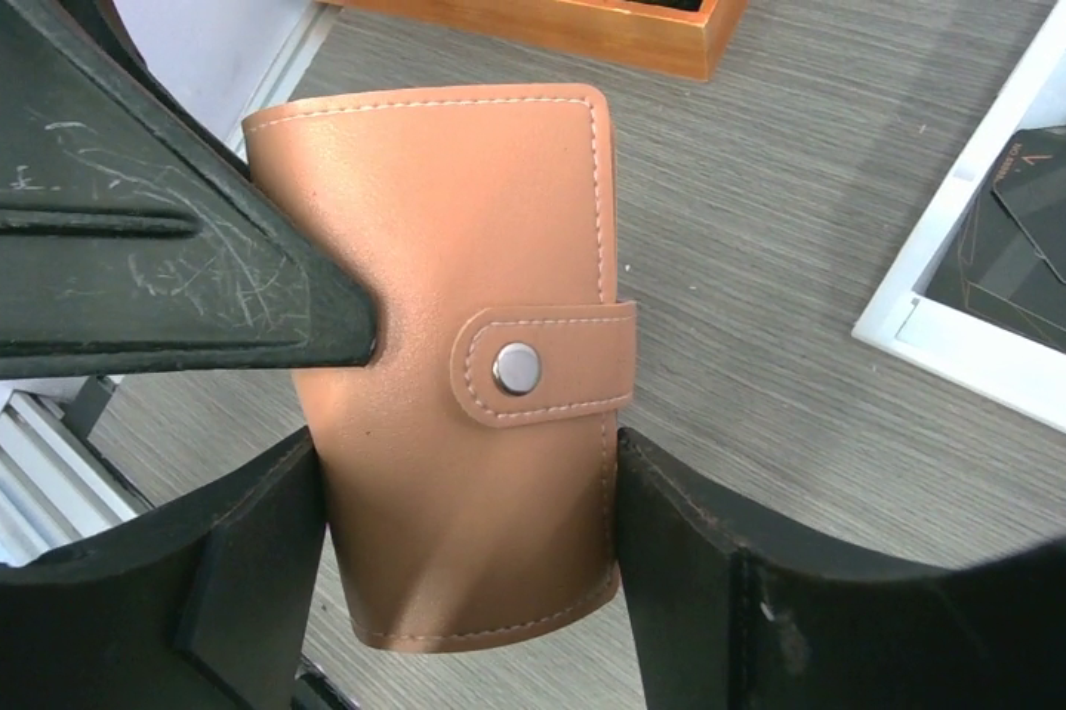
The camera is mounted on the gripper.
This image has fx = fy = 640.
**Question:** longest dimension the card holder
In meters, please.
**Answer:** about 0.103 m

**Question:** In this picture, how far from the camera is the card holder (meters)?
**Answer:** about 0.109 m

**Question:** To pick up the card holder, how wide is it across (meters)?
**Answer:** about 0.067 m

